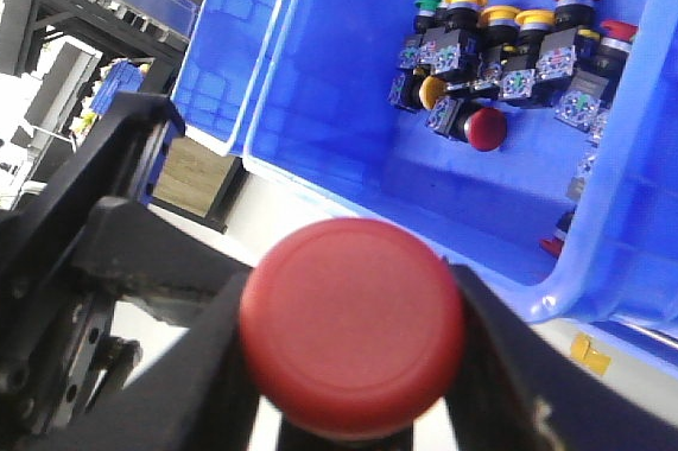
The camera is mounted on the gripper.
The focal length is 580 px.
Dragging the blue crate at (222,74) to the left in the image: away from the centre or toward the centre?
Away from the centre
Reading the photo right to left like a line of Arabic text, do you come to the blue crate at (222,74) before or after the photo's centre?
After
